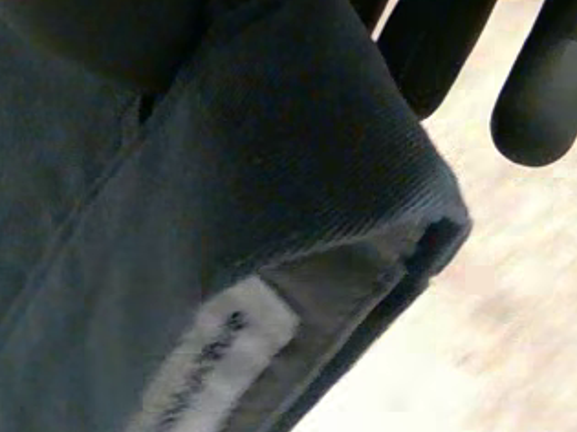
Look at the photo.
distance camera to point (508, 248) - 68 centimeters.
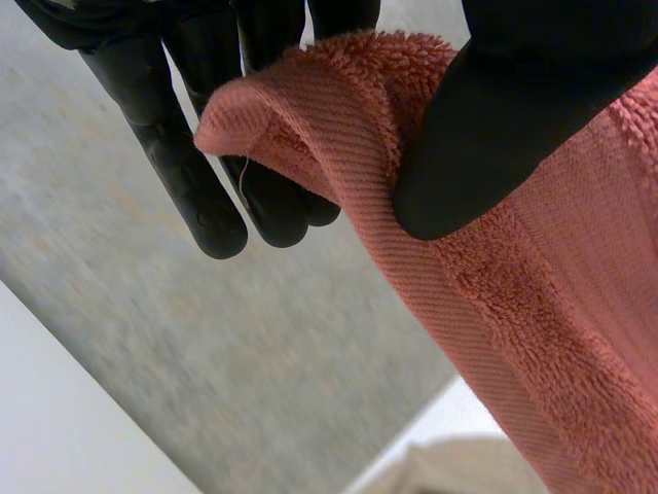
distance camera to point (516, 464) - 42 centimeters.
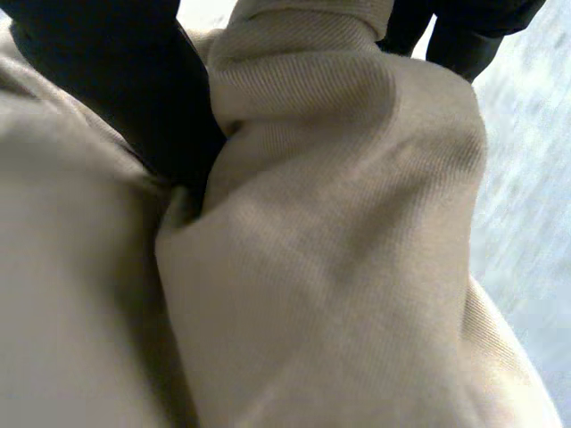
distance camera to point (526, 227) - 49 centimeters.
